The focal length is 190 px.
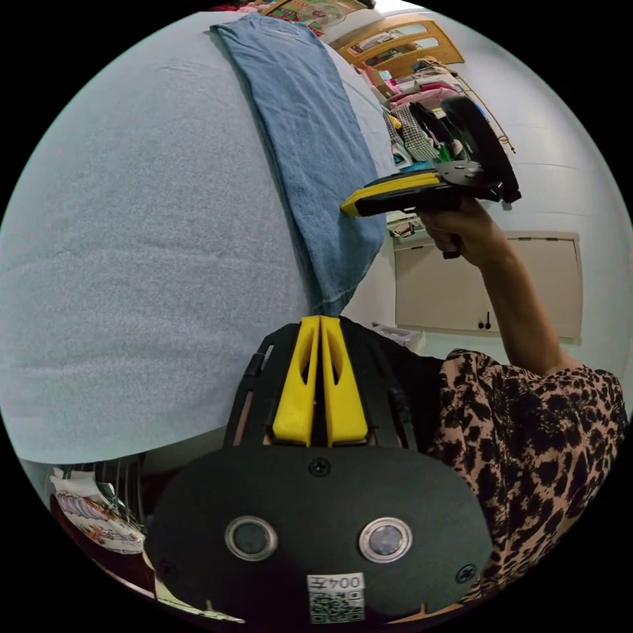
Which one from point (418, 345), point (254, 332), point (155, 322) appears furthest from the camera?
point (418, 345)

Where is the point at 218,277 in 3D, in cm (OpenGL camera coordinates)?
(-8.0, 3.6, -13.4)

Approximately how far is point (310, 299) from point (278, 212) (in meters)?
0.10

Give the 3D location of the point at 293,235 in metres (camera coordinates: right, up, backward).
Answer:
(-0.026, 0.090, -0.179)

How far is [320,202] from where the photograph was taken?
193 mm

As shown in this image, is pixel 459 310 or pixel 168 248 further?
pixel 459 310

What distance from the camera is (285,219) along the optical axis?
17.1cm

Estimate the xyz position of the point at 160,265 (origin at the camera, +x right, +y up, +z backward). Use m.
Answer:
(-0.115, 0.042, -0.101)

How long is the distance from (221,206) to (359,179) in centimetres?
22.2

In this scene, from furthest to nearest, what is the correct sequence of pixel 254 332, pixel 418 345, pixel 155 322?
1. pixel 418 345
2. pixel 254 332
3. pixel 155 322

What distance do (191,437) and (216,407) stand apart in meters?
0.04

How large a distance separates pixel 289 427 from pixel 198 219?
0.16 meters

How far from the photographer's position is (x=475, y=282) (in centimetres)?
135.5

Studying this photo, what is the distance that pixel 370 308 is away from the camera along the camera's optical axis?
159.9 centimetres

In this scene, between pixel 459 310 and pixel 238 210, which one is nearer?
pixel 238 210

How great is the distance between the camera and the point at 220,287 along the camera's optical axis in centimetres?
13.6

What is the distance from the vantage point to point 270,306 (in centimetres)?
16.8

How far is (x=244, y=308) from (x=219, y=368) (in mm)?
55

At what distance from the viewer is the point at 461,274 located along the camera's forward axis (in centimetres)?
144.2

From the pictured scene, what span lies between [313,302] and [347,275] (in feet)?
0.20

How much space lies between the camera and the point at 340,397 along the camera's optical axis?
72mm

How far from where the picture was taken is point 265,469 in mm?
45

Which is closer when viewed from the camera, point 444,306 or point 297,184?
point 297,184
